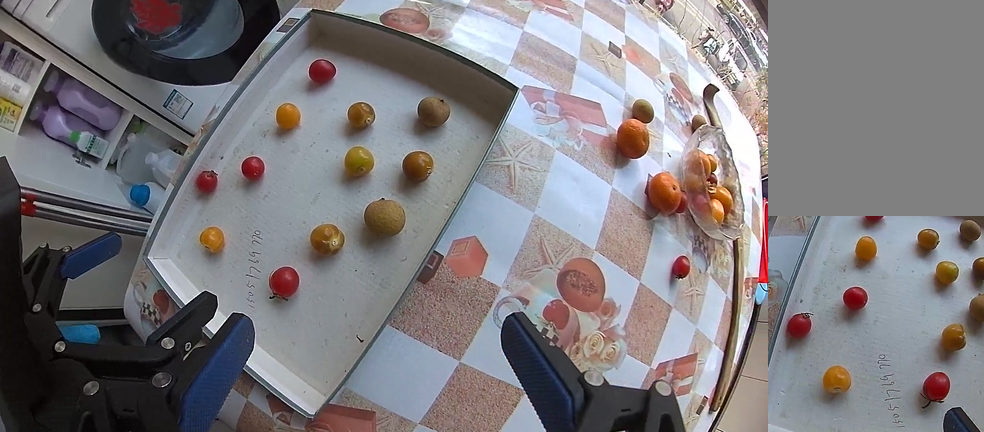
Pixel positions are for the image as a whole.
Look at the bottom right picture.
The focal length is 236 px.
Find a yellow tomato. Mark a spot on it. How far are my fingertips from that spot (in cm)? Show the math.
Where the fingertips would meet: pixel (846, 402), depth ≈ 13.1 cm
Yellow tomato: pixel (836, 378), depth ≈ 17.8 cm
Ahead = object depth - fingertip depth = 17.8 - 13.1 = 4.7 cm
Right of the fingertips ≈ -0.7 cm
Down from the fingertips ≈ -0.6 cm
Distance = √(ahead² + right² + down²) = √(4.7² + (-0.7)² + (-0.6)²) = 4.8 cm
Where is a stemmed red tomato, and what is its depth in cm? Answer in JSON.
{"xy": [936, 386], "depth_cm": 17.5}
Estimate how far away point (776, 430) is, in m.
0.179
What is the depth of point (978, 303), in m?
0.182
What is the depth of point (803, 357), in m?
0.201
